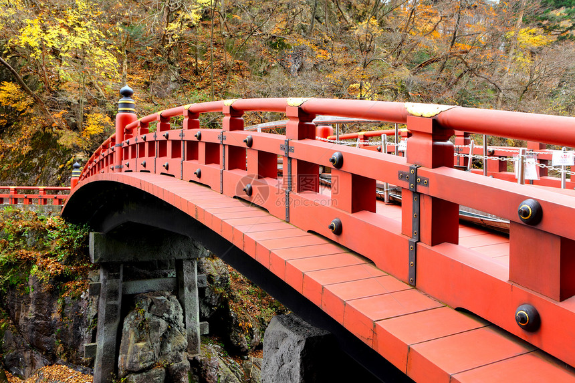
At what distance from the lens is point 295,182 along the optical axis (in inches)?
147

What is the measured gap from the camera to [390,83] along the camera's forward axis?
53.4 feet

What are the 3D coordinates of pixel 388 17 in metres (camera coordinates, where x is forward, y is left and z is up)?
(19.92, -4.56, 7.88)

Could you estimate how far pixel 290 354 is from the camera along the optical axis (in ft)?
9.70

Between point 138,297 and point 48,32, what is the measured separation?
10524 mm

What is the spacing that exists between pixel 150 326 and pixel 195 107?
6703mm

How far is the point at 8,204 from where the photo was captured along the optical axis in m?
14.7

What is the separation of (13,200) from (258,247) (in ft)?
47.8

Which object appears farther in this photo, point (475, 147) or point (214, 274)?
point (214, 274)

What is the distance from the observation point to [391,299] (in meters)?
2.40

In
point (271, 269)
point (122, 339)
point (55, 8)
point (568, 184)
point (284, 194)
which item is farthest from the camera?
point (55, 8)

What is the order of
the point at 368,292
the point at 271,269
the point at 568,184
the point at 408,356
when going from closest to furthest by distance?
1. the point at 408,356
2. the point at 368,292
3. the point at 271,269
4. the point at 568,184

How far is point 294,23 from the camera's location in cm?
2073

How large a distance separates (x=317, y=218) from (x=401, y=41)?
50.4 feet

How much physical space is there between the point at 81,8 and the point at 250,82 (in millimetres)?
6745

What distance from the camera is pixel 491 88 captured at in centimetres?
1792

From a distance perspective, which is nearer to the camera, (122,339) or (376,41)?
(122,339)

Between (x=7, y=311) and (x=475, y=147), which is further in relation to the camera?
(x=7, y=311)

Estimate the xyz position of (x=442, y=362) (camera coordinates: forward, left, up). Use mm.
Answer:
(1811, -641, -705)

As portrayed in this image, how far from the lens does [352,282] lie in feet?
8.64

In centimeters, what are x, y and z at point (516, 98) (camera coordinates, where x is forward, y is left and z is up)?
(1648, -859, 349)

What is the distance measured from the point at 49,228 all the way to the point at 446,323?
45.3 ft

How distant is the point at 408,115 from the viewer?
257 cm
